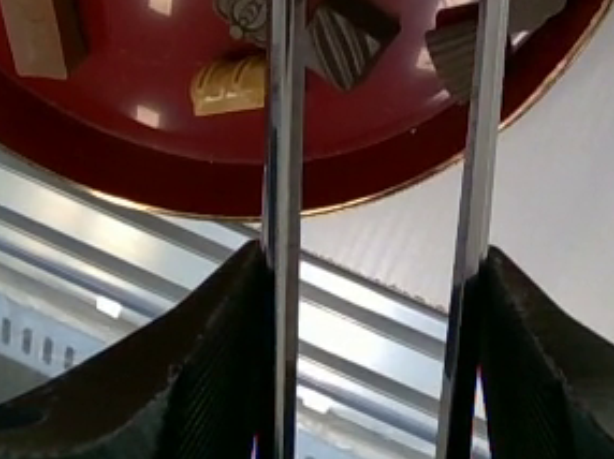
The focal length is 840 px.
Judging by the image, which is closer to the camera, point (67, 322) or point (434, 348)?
point (434, 348)

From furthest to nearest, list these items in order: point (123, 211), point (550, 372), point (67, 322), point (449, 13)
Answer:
point (67, 322)
point (123, 211)
point (449, 13)
point (550, 372)

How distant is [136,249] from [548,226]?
17.0 cm

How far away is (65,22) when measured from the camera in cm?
29.3

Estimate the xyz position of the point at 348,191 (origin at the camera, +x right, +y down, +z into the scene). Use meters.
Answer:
(0.014, -0.013, 0.281)

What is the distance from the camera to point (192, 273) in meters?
0.36

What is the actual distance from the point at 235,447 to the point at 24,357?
0.34 metres

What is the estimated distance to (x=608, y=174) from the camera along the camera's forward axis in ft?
0.89

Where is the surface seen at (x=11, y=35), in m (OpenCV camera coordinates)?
(-0.102, -0.068, 0.296)

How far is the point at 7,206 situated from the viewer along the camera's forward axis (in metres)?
0.37

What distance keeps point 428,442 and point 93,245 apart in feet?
0.54

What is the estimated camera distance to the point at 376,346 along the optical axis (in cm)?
34.5

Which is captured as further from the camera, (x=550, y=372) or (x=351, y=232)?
(x=351, y=232)

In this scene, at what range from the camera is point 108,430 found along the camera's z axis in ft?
0.23

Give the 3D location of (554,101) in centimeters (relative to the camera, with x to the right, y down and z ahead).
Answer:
(8.0, -4.1, 26.3)

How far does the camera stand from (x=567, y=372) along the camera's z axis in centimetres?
8.7

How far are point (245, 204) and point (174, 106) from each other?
0.152ft

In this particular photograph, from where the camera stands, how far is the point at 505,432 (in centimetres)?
9.8

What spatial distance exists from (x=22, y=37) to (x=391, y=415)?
0.21m

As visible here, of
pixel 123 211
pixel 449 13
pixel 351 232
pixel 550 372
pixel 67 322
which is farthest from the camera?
pixel 67 322

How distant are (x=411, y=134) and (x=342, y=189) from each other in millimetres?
30

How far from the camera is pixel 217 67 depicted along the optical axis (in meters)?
0.28
